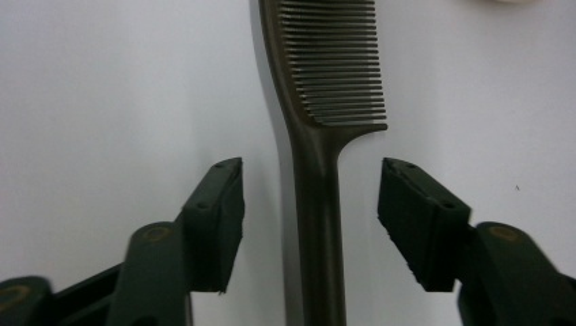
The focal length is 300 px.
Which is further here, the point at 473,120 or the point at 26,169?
the point at 473,120

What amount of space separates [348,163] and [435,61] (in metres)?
0.065

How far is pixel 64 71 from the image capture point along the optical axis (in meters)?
0.108

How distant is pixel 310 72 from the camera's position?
0.344 feet

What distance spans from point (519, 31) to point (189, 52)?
0.162 meters

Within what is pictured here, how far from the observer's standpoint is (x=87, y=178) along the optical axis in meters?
0.113

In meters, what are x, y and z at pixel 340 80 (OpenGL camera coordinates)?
(0.020, 0.030, -0.110)

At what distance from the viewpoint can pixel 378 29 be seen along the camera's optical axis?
0.133 metres

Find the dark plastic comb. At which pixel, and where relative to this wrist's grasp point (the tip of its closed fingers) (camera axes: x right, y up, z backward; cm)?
(319, 102), offset (0.3, 2.8, 0.6)

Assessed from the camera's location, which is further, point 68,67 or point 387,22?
point 387,22

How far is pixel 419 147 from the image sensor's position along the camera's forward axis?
142 mm

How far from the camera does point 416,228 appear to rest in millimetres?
75

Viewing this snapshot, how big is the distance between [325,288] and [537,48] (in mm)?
163

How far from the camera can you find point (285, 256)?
13.3cm

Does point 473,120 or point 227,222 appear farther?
point 473,120

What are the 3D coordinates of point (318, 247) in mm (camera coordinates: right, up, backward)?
(11, -30, -104)

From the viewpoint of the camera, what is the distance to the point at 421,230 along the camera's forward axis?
72mm

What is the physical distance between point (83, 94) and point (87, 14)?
29mm
